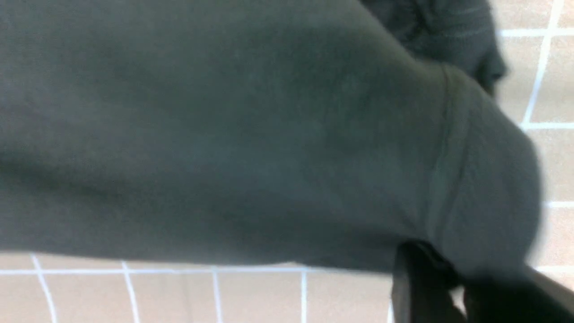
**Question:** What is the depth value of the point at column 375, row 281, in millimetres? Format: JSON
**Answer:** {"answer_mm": 229}

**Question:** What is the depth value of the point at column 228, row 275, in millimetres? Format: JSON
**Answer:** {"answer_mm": 231}

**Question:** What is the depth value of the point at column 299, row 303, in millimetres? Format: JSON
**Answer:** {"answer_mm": 238}

